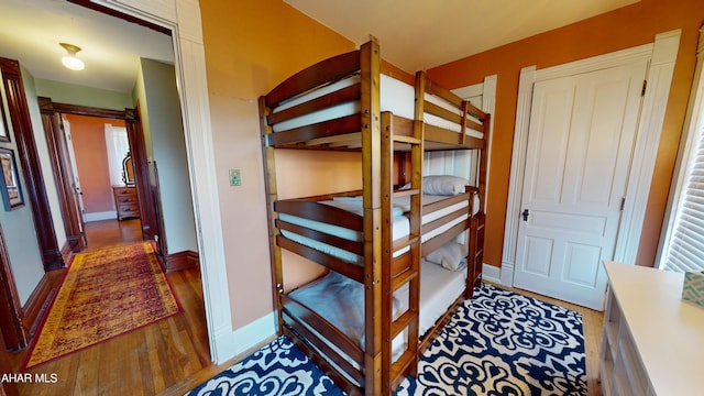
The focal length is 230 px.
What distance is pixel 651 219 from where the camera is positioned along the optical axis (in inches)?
73.7

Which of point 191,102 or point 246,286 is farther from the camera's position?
point 246,286

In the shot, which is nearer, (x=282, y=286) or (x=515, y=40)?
(x=282, y=286)

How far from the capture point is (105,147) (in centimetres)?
565

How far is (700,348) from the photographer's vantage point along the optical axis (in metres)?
0.76

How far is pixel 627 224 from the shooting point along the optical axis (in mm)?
1950

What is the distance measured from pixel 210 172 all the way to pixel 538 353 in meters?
2.63

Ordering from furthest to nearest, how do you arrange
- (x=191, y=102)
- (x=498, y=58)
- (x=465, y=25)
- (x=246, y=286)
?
(x=498, y=58) → (x=465, y=25) → (x=246, y=286) → (x=191, y=102)

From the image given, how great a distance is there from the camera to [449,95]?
4.90 ft

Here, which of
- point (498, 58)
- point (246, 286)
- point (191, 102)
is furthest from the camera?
point (498, 58)

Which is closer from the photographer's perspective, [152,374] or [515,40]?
[152,374]

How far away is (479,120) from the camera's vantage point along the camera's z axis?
218 centimetres

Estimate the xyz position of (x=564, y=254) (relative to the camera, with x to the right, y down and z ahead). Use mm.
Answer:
(2111, 562, 2248)

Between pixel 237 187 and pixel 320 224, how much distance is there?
70cm

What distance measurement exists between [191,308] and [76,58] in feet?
9.78

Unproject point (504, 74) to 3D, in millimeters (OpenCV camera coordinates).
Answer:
(1600, -1300, 2381)

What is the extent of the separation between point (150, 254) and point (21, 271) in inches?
60.0

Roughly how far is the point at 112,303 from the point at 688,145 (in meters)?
5.11

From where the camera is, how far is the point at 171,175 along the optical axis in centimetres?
294

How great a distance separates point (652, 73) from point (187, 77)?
3.34 meters

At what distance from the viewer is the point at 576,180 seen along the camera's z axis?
6.98 ft

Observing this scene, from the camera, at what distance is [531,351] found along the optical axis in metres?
1.68

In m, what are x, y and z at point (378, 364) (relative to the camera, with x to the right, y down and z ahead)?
(0.15, 0.90, 1.22)
